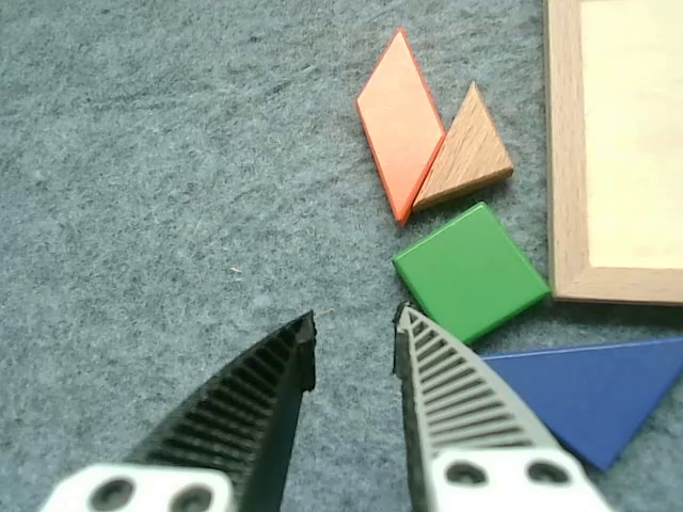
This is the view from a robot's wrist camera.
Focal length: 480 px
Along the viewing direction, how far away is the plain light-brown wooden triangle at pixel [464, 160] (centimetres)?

Estimated at 15.8 cm.

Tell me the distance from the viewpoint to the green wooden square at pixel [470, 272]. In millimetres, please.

It's about 149 mm away.

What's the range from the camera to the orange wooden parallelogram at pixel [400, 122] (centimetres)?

It's 16.6 cm away.

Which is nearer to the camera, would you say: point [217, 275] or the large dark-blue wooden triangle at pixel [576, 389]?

The nearer one is the large dark-blue wooden triangle at pixel [576, 389].

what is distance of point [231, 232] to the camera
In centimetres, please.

The depth is 18.2 cm.

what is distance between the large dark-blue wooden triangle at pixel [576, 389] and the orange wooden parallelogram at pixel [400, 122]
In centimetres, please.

approx 10.0 cm

